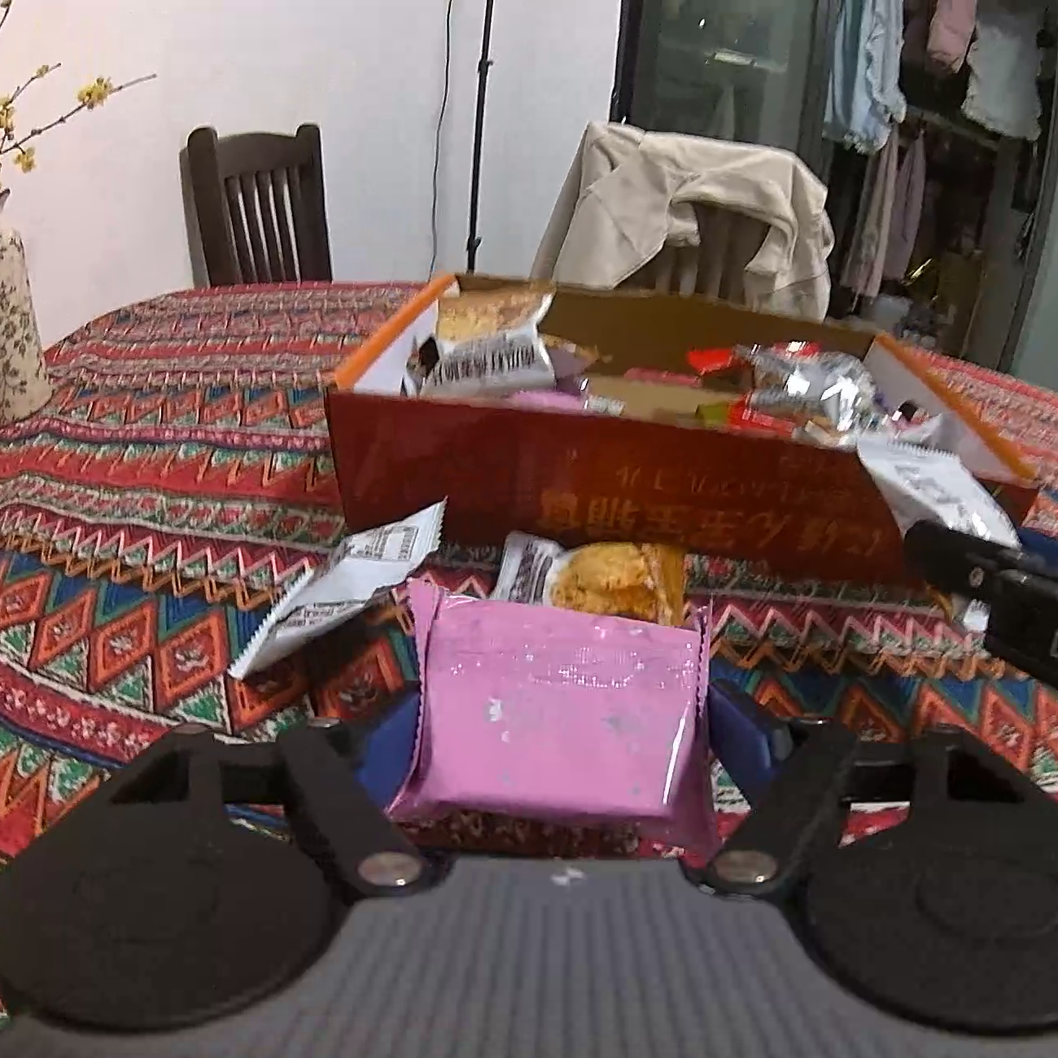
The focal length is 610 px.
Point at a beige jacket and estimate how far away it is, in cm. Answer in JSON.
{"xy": [636, 189], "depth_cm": 100.9}
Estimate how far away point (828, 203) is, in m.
2.638
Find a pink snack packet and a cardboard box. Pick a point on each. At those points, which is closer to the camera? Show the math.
Pink snack packet: at (549, 714), depth ~ 13.7 cm
Cardboard box: at (576, 479), depth ~ 23.7 cm
Comparison: 13.7 < 23.7
Answer: pink snack packet
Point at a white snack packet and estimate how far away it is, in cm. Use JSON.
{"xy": [373, 560], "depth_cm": 20.2}
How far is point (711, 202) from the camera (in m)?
1.012
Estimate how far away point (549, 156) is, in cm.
155.1
